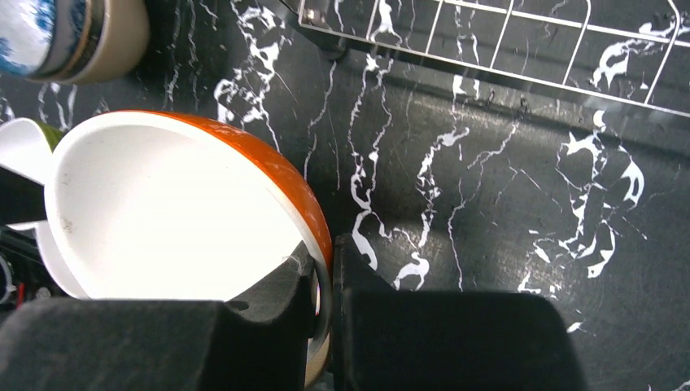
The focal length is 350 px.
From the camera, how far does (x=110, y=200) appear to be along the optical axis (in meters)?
0.144

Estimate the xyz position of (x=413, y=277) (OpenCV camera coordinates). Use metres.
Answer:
(0.053, 0.060, 0.273)

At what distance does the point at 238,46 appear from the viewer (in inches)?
11.81

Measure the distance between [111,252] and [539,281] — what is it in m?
0.255

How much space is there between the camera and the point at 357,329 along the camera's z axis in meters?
0.033

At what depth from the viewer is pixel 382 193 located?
273 millimetres

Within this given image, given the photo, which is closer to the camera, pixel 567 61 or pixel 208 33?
pixel 567 61

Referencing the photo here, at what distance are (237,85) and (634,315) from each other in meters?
0.341

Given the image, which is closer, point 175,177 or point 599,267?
point 175,177

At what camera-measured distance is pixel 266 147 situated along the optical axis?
0.405ft

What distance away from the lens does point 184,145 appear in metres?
0.136

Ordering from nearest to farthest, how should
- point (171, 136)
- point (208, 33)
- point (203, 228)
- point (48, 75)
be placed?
1. point (171, 136)
2. point (203, 228)
3. point (48, 75)
4. point (208, 33)

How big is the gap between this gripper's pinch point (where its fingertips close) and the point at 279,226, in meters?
0.023

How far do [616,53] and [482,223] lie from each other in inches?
5.23

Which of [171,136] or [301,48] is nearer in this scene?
[171,136]

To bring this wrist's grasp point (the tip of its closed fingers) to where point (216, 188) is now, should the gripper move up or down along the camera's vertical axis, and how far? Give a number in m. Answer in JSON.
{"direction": "up", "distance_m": 0.022}

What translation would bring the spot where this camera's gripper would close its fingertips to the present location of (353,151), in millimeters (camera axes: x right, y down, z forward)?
(14, -55, 128)

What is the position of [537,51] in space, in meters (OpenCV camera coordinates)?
(0.126, -0.097, 0.229)

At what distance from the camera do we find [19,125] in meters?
0.332

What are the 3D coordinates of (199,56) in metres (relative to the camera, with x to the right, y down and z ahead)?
(-0.130, -0.127, 0.313)

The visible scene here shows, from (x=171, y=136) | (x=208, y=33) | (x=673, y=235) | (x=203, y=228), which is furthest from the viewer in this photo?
(x=208, y=33)

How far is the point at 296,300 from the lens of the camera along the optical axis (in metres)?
0.081

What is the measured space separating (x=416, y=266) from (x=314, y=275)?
180mm

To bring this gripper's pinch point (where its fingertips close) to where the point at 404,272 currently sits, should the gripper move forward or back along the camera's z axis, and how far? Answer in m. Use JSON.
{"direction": "forward", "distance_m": 0.125}

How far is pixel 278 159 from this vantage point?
12.1cm

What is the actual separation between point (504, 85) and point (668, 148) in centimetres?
10.3
